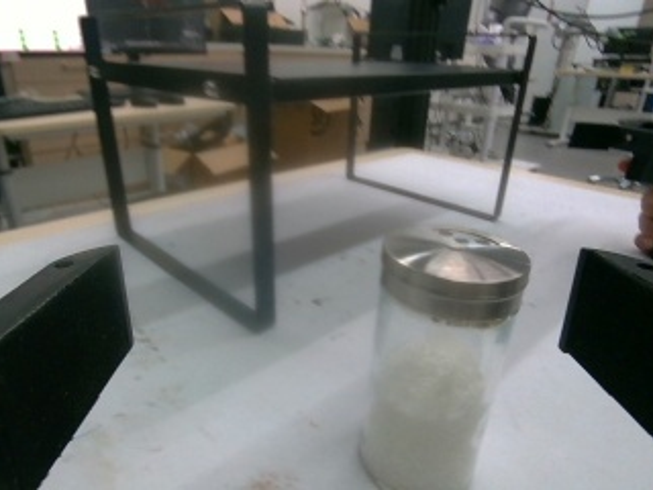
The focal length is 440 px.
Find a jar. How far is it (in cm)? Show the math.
Location: (441, 358)
Opposite edges: (374, 352), (502, 367)
Apparent size = sqrt((502 - 374)^2 + (367 - 352)^2) = 129 px
True size ≈ 4.4 cm
Depth = focal length * true size / apparent size = 440 * 4.4 / 129 = 15.0 cm
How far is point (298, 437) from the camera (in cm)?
20.4
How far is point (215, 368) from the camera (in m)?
0.245
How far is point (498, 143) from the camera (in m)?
3.283
